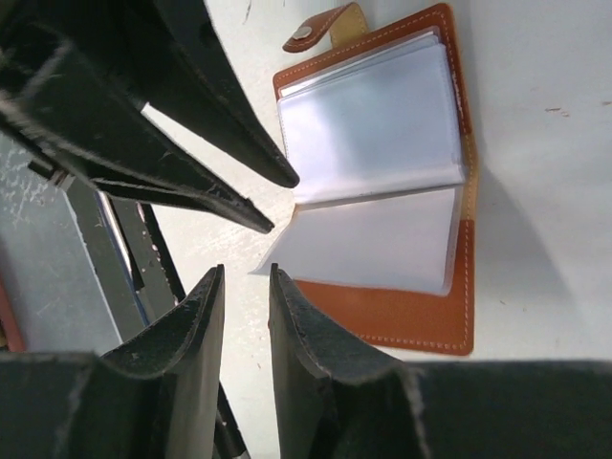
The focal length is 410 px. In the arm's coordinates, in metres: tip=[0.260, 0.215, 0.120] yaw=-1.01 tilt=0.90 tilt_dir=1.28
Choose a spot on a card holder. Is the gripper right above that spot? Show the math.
Card holder: pixel (415, 319)
Spot straight below the gripper: (339, 235)
Gap right in the image ≈ 0.043 m
Gap up in the image ≈ -0.028 m
Image right, in the arm's axes = (cos(yaw), sin(yaw)) = (cos(-1.01), sin(-1.01)) = (0.532, -0.847)
Image up, in the arm's axes = (-sin(yaw), cos(yaw)) = (0.847, 0.532)
Move = gap right · image right + gap up · image up = 0.043 · (0.532, -0.847) + (-0.028) · (0.847, 0.532) = (-0.001, -0.051) m
Target = tip + move = (0.260, 0.215) + (-0.001, -0.051) = (0.259, 0.164) m
Length of the move = √((-0.001)² + (-0.051)²) = 0.051 m
Lined up (within 0.02 m)? 0.051 ≥ 0.02, so no
